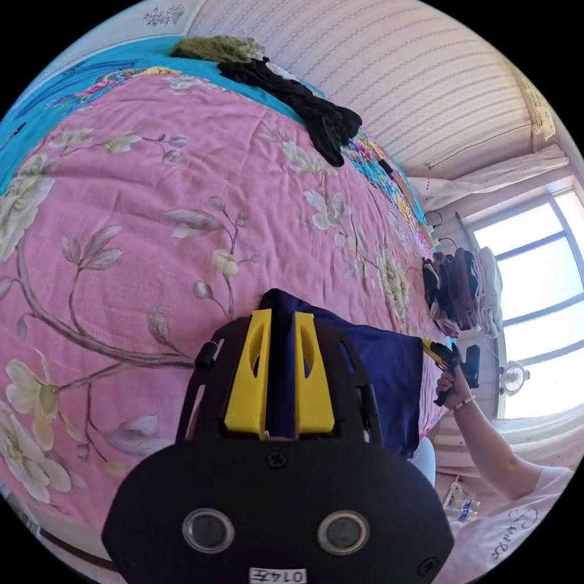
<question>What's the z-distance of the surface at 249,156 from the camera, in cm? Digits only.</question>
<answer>28</answer>
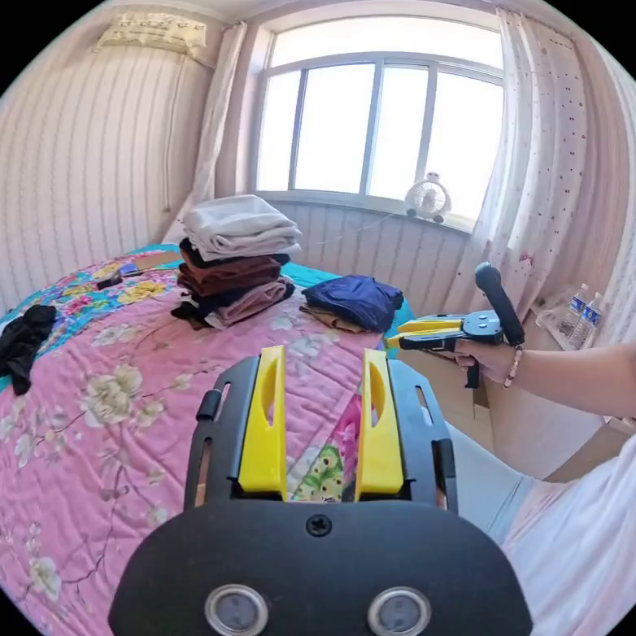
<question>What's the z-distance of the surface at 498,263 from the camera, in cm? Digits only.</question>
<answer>112</answer>
